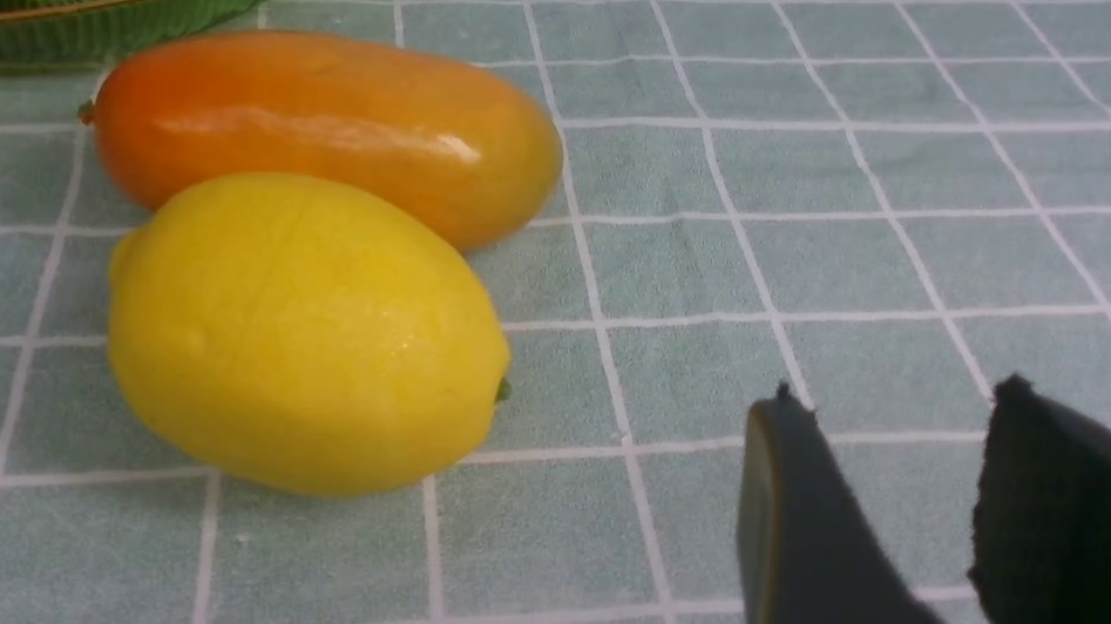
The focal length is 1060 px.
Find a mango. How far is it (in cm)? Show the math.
Location: (323, 133)
Endpoints: (95, 102), (561, 166)
Size in pixels = sqrt((561 - 95)^2 + (166 - 102)^2) = 470 px
Actual size: about 11.8 cm
Depth = focal length * actual size / size in pixels = 1060 * 11.8 / 470 = 26.6 cm
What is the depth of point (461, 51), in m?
0.369
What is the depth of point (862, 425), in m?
0.265
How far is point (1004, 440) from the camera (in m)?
0.110
